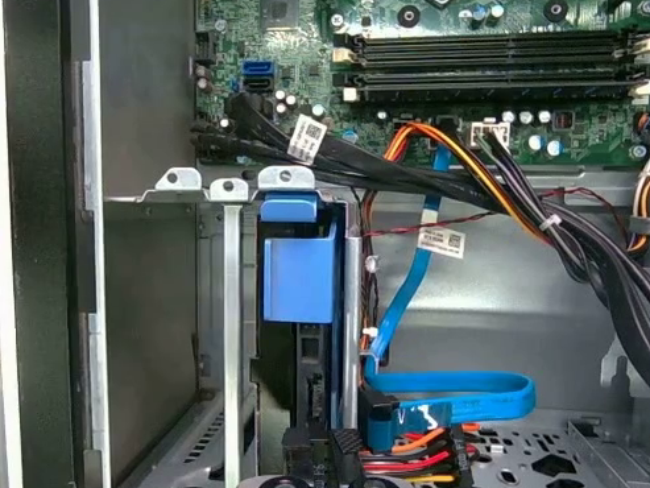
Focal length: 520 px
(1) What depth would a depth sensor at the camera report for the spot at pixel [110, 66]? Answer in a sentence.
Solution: In camera coordinates, the spot at pixel [110, 66] has a depth of 192 millimetres.
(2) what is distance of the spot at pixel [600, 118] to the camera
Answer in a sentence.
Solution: The camera sees the spot at pixel [600, 118] at a depth of 285 millimetres.
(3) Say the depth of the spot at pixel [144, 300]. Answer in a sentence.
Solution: From where the picture was taken, the spot at pixel [144, 300] is about 233 millimetres away.
